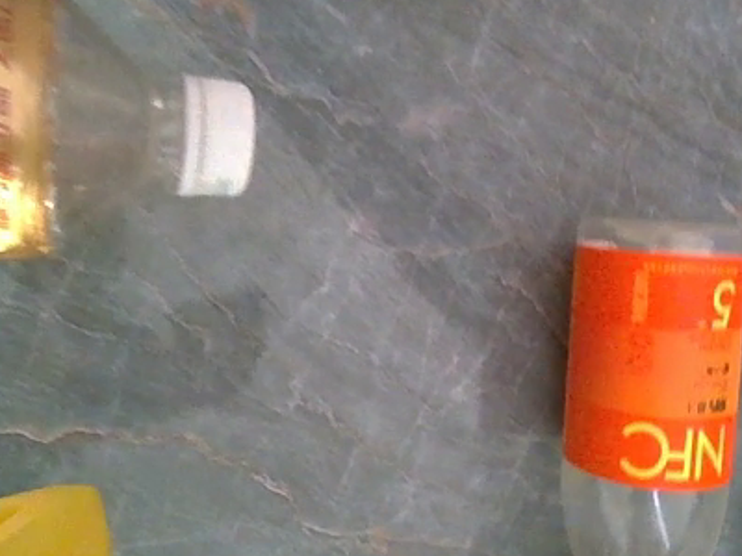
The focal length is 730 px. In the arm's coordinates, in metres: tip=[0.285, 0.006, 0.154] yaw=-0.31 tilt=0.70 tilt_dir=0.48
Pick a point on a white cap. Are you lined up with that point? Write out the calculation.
White cap: pixel (221, 106)
Spot straight below the gripper: (223, 360)
Error right in the image ≈ -0.009 m
Error up in the image ≈ 0.068 m
Image right, in the arm's axes = (cos(yaw), sin(yaw)) = (cos(-0.31), sin(-0.31)) = (0.952, -0.305)
Image up, in the arm's axes = (-sin(yaw), cos(yaw)) = (0.305, 0.952)
Move = error right * image right + error up * image up = -0.009 * (0.952, -0.305) + 0.068 * (0.305, 0.952) = (0.012, 0.067) m
Target = tip + move = (0.285, 0.006) + (0.012, 0.067) = (0.297, 0.073) m
Length of the move = sqrt(0.012^2 + 0.067^2) = 0.068 m
Lined up (within 0.02 m)? 0.068 >= 0.02, so no
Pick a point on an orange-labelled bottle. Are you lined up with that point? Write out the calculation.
Orange-labelled bottle: pixel (653, 384)
Spot straight below the gripper: (223, 360)
Error right in the image ≈ 0.120 m
Error up in the image ≈ -0.011 m
Image right, in the arm's axes = (cos(yaw), sin(yaw)) = (cos(-0.31), sin(-0.31)) = (0.952, -0.305)
Image up, in the arm's axes = (-sin(yaw), cos(yaw)) = (0.305, 0.952)
Move = error right * image right + error up * image up = 0.120 * (0.952, -0.305) + (-0.011) * (0.305, 0.952) = (0.111, -0.047) m
Target = tip + move = (0.285, 0.006) + (0.111, -0.047) = (0.396, -0.041) m
Length of the move = sqrt(0.111^2 + (-0.047)^2) = 0.121 m
Lined up (within 0.02 m)? 0.121 >= 0.02, so no
